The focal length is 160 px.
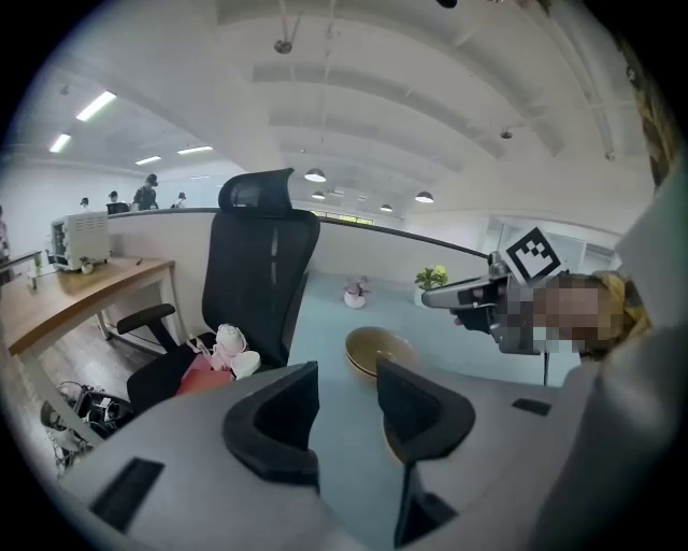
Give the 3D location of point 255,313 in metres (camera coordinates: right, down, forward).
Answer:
(-0.319, 0.122, 0.507)

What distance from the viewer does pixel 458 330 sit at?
425 millimetres

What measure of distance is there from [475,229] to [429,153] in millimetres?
2353

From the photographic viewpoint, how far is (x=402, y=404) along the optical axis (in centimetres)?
7.6

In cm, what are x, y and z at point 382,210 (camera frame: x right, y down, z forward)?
(125.2, -251.0, 567.1)

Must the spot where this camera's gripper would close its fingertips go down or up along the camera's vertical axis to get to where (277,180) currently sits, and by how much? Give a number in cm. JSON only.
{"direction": "up", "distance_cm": 35.4}

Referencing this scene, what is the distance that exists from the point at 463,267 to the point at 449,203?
14.725 feet

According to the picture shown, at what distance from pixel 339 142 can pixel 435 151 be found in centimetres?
250.9

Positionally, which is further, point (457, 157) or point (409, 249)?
point (457, 157)

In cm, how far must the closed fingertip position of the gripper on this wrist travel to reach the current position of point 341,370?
17.3

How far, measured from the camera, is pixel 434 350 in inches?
12.98

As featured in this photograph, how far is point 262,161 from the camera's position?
3592 millimetres

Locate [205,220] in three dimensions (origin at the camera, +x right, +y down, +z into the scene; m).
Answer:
(-0.646, -0.264, 0.573)

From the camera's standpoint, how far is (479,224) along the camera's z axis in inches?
137.27

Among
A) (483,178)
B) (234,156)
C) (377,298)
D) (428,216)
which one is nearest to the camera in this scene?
(377,298)

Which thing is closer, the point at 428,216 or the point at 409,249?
the point at 409,249

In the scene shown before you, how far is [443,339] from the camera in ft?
1.232

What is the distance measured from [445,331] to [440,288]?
27.9cm

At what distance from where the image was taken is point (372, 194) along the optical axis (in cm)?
528.8

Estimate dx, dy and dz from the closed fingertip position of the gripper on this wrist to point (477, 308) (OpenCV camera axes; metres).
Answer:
(0.180, -0.010, 0.087)

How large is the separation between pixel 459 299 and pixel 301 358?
0.263 m

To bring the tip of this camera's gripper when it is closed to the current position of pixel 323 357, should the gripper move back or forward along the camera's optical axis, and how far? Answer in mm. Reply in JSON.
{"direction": "forward", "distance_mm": 160}

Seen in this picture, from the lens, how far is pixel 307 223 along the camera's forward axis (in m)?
0.475

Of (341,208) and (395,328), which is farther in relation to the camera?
(341,208)

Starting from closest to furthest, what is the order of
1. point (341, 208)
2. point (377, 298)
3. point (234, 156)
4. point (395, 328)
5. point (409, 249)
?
point (395, 328)
point (377, 298)
point (409, 249)
point (234, 156)
point (341, 208)

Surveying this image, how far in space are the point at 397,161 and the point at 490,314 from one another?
5.152m

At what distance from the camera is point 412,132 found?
9.349 ft
